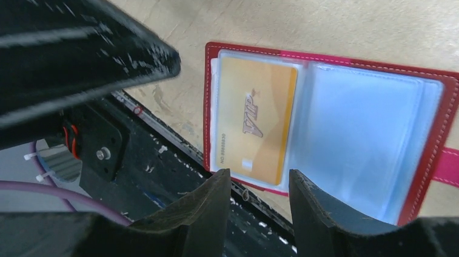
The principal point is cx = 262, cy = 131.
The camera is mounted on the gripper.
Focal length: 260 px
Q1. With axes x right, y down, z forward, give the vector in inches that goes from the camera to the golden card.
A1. (-0.1, -1.2, 6.9)

